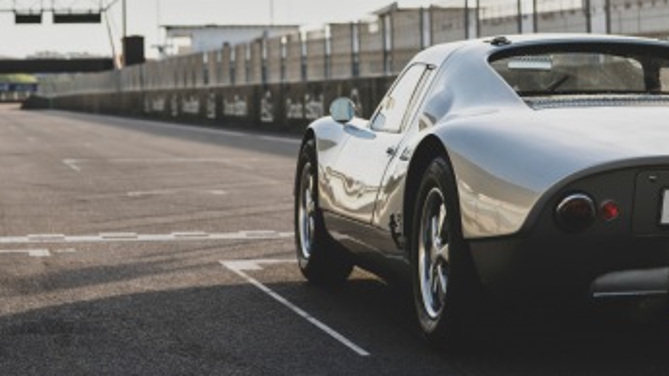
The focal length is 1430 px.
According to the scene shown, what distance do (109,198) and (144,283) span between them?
21.2 feet

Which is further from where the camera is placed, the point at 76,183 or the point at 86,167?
the point at 86,167

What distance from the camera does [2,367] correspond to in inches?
220

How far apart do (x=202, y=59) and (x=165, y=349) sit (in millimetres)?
45173

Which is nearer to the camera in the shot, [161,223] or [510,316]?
[510,316]

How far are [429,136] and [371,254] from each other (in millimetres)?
966

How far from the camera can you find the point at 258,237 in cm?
1023

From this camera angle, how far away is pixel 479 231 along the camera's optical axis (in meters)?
5.08

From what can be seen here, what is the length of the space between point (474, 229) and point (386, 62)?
23083 mm

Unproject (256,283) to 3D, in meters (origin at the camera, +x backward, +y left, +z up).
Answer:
(-7.81, 0.42, -0.52)

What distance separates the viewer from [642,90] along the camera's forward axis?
247 inches

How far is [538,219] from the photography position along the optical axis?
4.75 metres

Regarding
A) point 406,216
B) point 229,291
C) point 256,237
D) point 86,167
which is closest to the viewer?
point 406,216

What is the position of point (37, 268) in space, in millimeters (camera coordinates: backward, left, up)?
(-8667, 1774, -481)

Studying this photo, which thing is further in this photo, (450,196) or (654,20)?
(654,20)

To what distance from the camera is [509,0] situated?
21.7m

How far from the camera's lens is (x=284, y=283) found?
25.7 ft

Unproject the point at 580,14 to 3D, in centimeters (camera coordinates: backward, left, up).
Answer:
(-1951, -338, 238)

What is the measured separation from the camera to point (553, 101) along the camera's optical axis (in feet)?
18.7

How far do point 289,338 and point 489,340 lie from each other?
0.97 meters

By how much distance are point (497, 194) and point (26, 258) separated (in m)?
4.91

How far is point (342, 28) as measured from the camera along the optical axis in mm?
30773

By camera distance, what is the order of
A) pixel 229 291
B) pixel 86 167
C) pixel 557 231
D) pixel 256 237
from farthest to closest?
1. pixel 86 167
2. pixel 256 237
3. pixel 229 291
4. pixel 557 231
